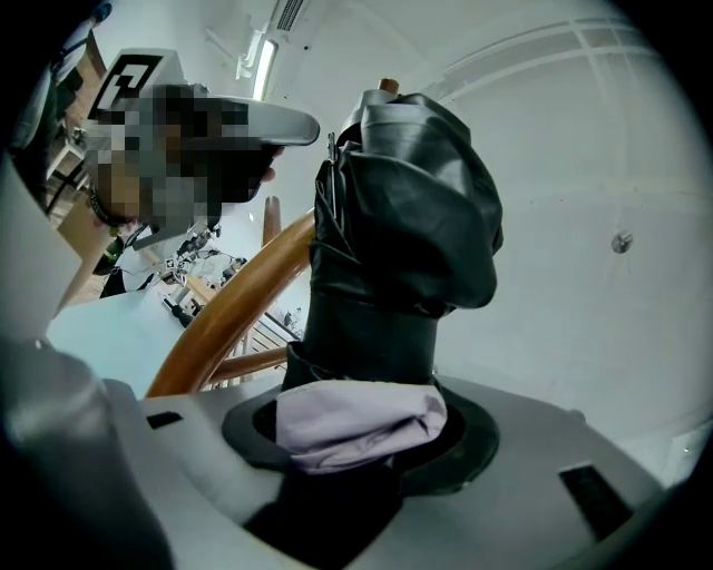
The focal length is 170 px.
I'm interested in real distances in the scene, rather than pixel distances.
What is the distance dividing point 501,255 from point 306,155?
3525 millimetres

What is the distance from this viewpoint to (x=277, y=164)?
286.7 centimetres

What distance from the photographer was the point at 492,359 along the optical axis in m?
3.360

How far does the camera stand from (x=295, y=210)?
3.336 metres

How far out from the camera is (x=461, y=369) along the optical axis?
452.9 cm

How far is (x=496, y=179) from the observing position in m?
1.274

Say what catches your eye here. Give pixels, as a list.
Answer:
- umbrella (400, 212)

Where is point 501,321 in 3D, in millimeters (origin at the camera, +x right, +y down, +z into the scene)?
(2704, 665, 2544)

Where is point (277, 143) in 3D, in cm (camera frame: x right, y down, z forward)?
(-6.5, -11.7, 10.6)

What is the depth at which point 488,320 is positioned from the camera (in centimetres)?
274.8

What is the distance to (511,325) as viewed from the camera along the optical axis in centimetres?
242.6

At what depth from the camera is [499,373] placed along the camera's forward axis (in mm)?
3490
